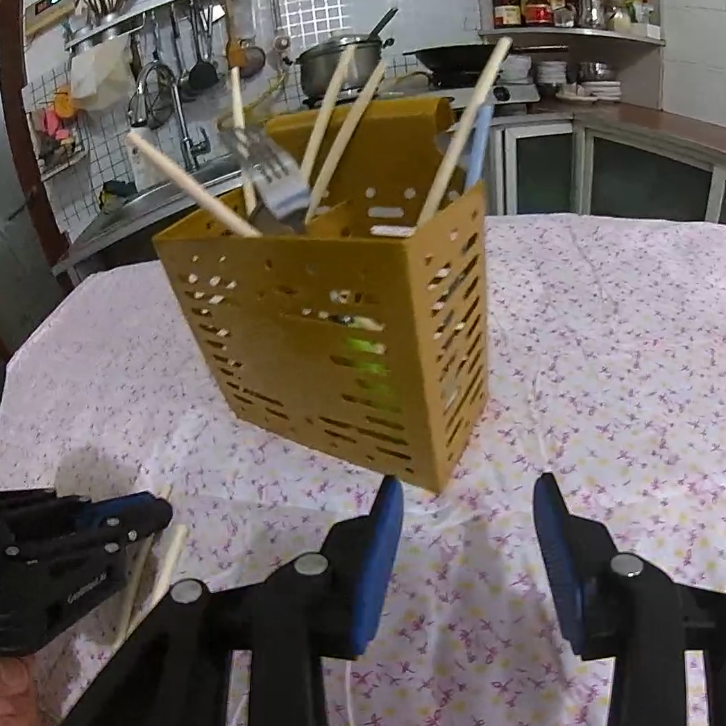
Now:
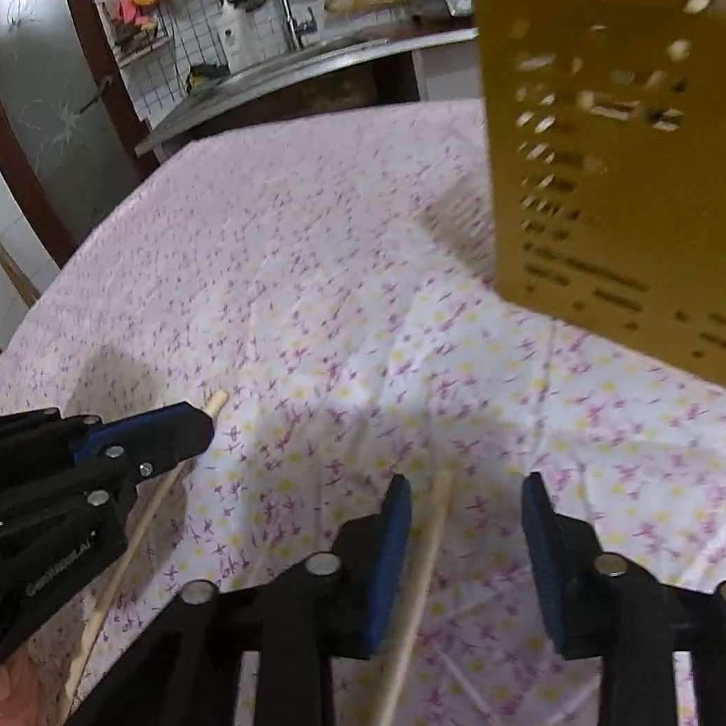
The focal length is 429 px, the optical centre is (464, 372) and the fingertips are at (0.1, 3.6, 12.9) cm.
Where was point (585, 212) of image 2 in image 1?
[240, 362]
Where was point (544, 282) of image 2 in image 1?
[244, 404]
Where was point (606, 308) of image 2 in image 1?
[275, 418]
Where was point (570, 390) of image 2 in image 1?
[250, 475]
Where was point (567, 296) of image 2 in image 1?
[257, 412]
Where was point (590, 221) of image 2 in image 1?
[241, 365]
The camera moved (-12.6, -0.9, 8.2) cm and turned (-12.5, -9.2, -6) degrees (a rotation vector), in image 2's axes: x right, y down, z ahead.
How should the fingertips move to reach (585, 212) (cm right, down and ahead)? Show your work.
In image 1: (240, 362)
Lens distortion: too large to triangulate
Estimated depth ≈ 13.5 cm
Right of the camera ≈ 4.1 cm
Down from the camera ≈ -5.5 cm
Offset = (right, down, depth) − fingertips = (4.1, -5.5, 13.5) − (0.1, 3.6, 12.9) = (4.0, -9.1, 0.6) cm
If I closed now, would that point be between the fingertips? no
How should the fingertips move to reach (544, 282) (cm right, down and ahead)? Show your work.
In image 1: (244, 404)
Lens distortion: too large to triangulate
Estimated depth ≈ 17.1 cm
Right of the camera ≈ 3.3 cm
Down from the camera ≈ -3.7 cm
Offset = (right, down, depth) − fingertips = (3.3, -3.7, 17.1) − (0.1, 3.6, 12.9) = (3.2, -7.3, 4.2) cm
If I closed now, would that point be between the fingertips? no
